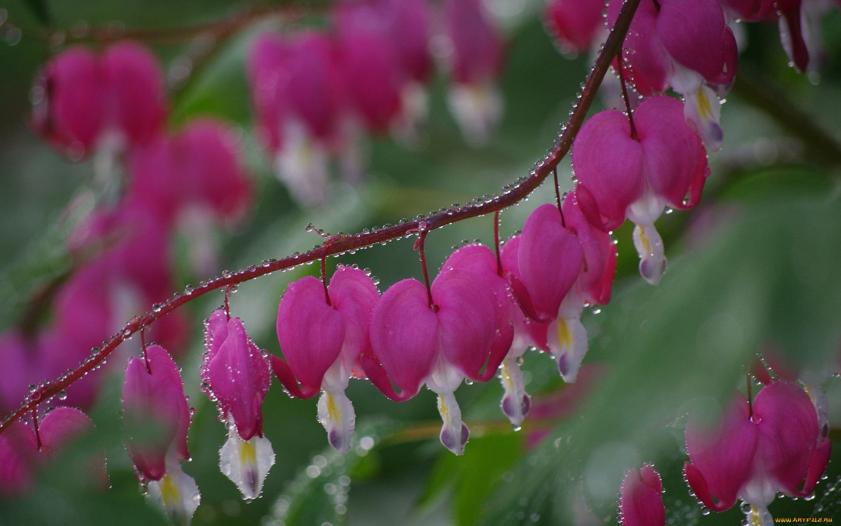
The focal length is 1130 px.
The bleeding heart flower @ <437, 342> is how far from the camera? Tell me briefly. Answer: I'd say 6.9 inches.
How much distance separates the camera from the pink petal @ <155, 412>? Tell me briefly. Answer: It's roughly 6.8 inches from the lens.
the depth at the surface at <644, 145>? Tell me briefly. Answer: Its depth is about 7.0 inches.
